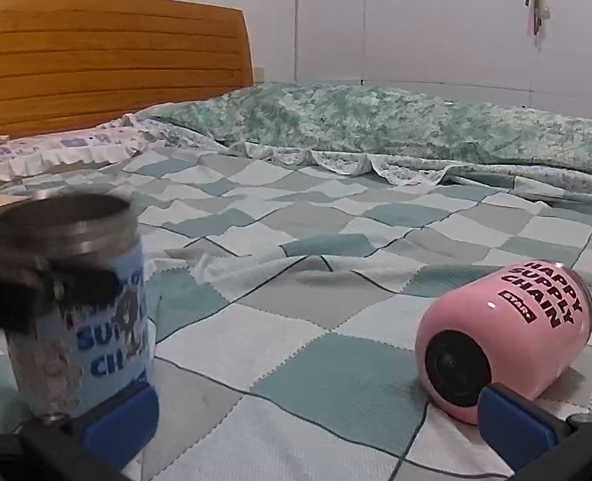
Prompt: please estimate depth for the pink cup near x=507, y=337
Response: ~0.228 m

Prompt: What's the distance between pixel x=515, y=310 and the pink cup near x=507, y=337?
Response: ~0.017 m

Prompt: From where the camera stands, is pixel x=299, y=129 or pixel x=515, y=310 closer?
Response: pixel x=515, y=310

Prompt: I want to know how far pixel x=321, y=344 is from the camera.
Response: ~0.344 m

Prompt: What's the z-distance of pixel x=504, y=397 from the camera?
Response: ~0.113 m

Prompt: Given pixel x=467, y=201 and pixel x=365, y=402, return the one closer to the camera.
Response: pixel x=365, y=402

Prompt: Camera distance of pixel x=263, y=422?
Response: ~0.256 m

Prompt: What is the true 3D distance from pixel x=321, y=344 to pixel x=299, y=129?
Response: ~0.948 m

